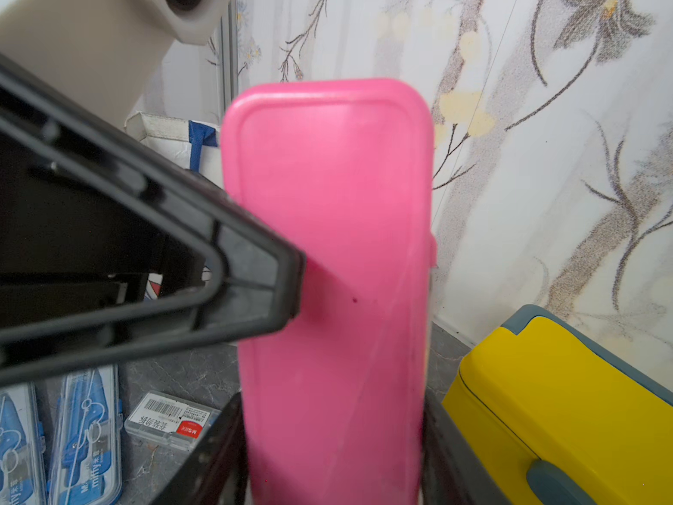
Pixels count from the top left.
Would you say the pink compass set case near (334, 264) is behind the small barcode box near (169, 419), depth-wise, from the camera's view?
nope

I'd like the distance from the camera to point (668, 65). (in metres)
about 0.296 metres

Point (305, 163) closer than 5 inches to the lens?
yep

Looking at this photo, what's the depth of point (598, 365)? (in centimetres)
about 28.8 centimetres

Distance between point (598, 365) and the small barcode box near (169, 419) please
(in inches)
about 17.1 inches

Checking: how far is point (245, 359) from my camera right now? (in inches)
about 2.9 inches

